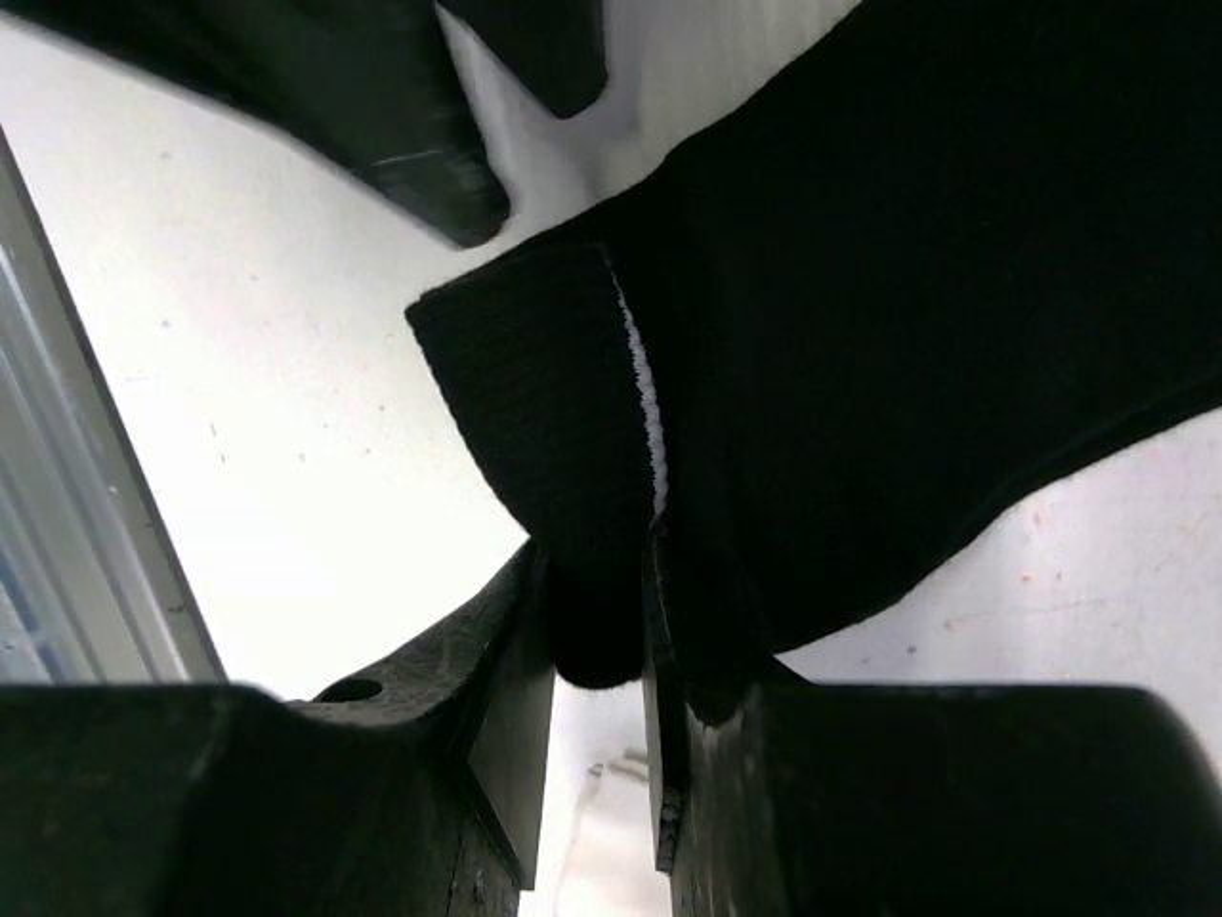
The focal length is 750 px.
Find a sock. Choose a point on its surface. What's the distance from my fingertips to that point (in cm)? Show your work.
Where the fingertips would meet: pixel (599, 548), depth ≈ 14.9 cm
Sock: pixel (919, 285), depth ≈ 12.6 cm
Ahead = object depth - fingertip depth = 12.6 - 14.9 = -2.3 cm
Right of the fingertips ≈ 5.4 cm
Down from the fingertips ≈ -4.7 cm
Distance = √(ahead² + right² + down²) = √((-2.3)² + 5.4² + (-4.7)²) = 7.5 cm
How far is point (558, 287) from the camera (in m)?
0.123
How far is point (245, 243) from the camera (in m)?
0.174
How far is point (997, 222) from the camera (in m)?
0.119
